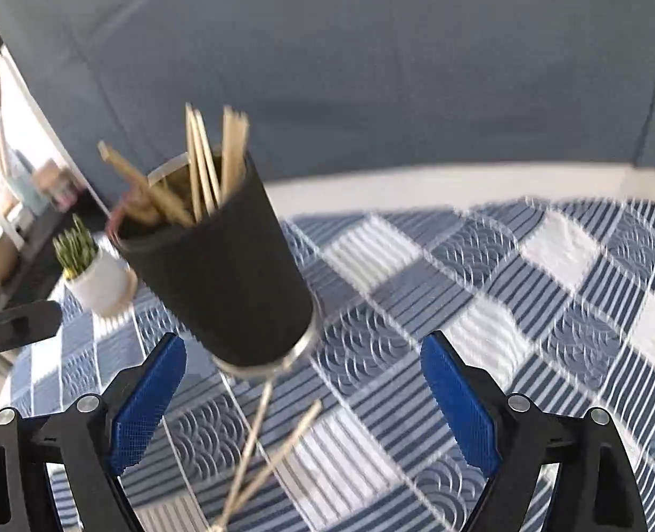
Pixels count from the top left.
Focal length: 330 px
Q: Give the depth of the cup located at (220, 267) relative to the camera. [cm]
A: 18.1 centimetres.
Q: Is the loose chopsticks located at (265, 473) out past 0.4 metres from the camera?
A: No.
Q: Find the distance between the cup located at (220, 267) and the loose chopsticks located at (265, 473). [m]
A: 0.162 metres.
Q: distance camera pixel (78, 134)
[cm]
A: 40.8 centimetres.
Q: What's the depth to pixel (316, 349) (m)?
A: 0.277 metres.
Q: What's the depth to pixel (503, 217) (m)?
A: 0.318 metres.
